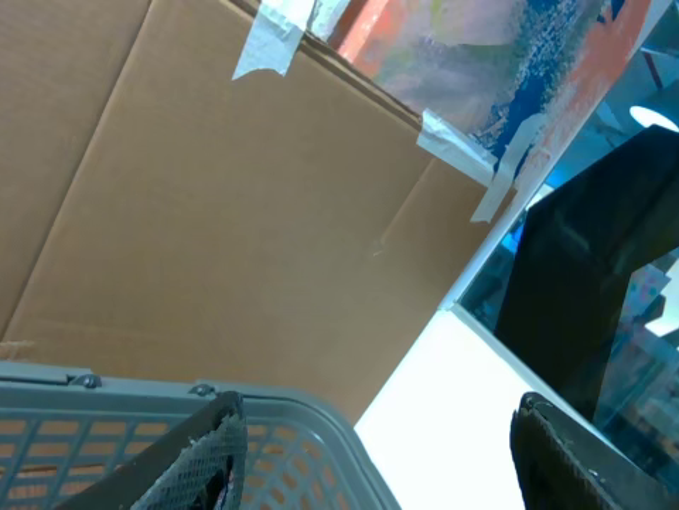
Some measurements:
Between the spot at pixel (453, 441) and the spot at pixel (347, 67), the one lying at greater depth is the spot at pixel (453, 441).
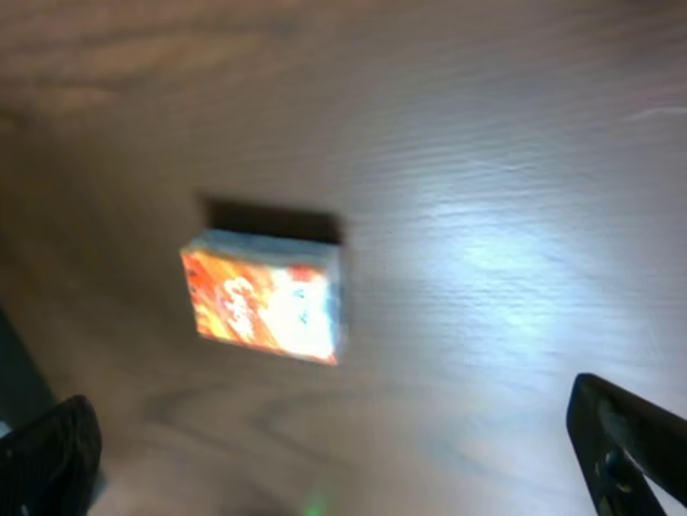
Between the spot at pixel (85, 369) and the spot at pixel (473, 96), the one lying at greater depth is the spot at pixel (85, 369).
